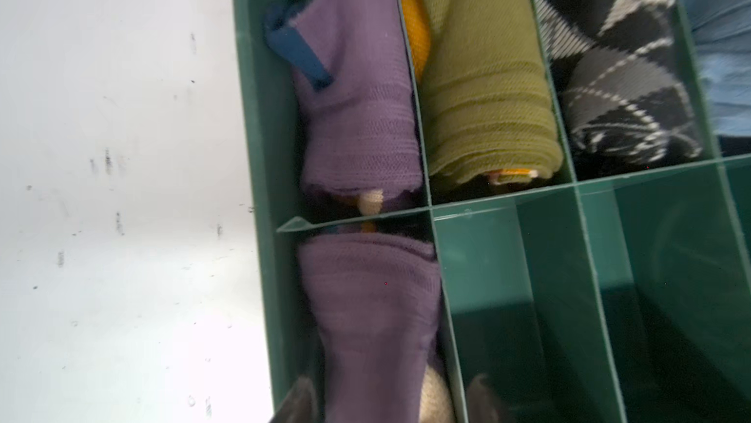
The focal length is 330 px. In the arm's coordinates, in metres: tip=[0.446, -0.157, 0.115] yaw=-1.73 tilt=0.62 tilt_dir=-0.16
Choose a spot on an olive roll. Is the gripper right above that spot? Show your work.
Olive roll: pixel (485, 72)
Spot straight below the gripper: (386, 378)
Offset right in the image ≈ 0.038 m
Offset up in the image ≈ 0.102 m
Image right, in the arm's axes = (cos(yaw), sin(yaw)) = (cos(-1.73), sin(-1.73)) = (-0.159, -0.987)
Image up, in the arm's axes = (-sin(yaw), cos(yaw)) = (0.987, -0.159)
Move = offset right * image right + offset up * image up = 0.038 * (-0.159, -0.987) + 0.102 * (0.987, -0.159) = (0.095, -0.054) m
New position = tip + move = (0.446, -0.157) + (0.095, -0.054) = (0.541, -0.211) m
Length of the move = sqrt(0.095^2 + (-0.054)^2) = 0.109 m
Lined up (within 0.02 m)? 0.109 >= 0.02, so no
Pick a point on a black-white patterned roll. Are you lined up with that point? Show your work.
Black-white patterned roll: pixel (617, 62)
Spot straight below the gripper: (386, 378)
Offset right in the image ≈ 0.086 m
Offset up in the image ≈ 0.103 m
Image right, in the arm's axes = (cos(yaw), sin(yaw)) = (cos(-1.73), sin(-1.73)) = (-0.159, -0.987)
Image up, in the arm's axes = (-sin(yaw), cos(yaw)) = (0.987, -0.159)
Move = offset right * image right + offset up * image up = 0.086 * (-0.159, -0.987) + 0.103 * (0.987, -0.159) = (0.088, -0.101) m
New position = tip + move = (0.446, -0.157) + (0.088, -0.101) = (0.534, -0.258) m
Length of the move = sqrt(0.088^2 + (-0.101)^2) = 0.134 m
Lined up (within 0.02 m)? 0.134 >= 0.02, so no
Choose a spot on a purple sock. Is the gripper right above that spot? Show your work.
Purple sock: pixel (368, 326)
Spot straight below the gripper: (386, 378)
Offset right in the image ≈ -0.006 m
Offset up in the image ≈ 0.016 m
Image right, in the arm's axes = (cos(yaw), sin(yaw)) = (cos(-1.73), sin(-1.73)) = (-0.159, -0.987)
Image up, in the arm's axes = (-sin(yaw), cos(yaw)) = (0.987, -0.159)
Move = offset right * image right + offset up * image up = -0.006 * (-0.159, -0.987) + 0.016 * (0.987, -0.159) = (0.017, 0.003) m
New position = tip + move = (0.446, -0.157) + (0.017, 0.003) = (0.463, -0.154) m
Length of the move = sqrt(0.017^2 + 0.003^2) = 0.017 m
Lined up (within 0.02 m)? 0.017 < 0.02, so yes
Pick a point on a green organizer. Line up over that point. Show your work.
Green organizer: pixel (253, 72)
Spot straight below the gripper: (386, 378)
Offset right in the image ≈ -0.047 m
Offset up in the image ≈ 0.100 m
Image right, in the arm's axes = (cos(yaw), sin(yaw)) = (cos(-1.73), sin(-1.73)) = (-0.159, -0.987)
Image up, in the arm's axes = (-sin(yaw), cos(yaw)) = (0.987, -0.159)
Move = offset right * image right + offset up * image up = -0.047 * (-0.159, -0.987) + 0.100 * (0.987, -0.159) = (0.106, 0.030) m
New position = tip + move = (0.446, -0.157) + (0.106, 0.030) = (0.552, -0.127) m
Length of the move = sqrt(0.106^2 + 0.030^2) = 0.110 m
Lined up already (within 0.02 m)? 0.110 >= 0.02, so no
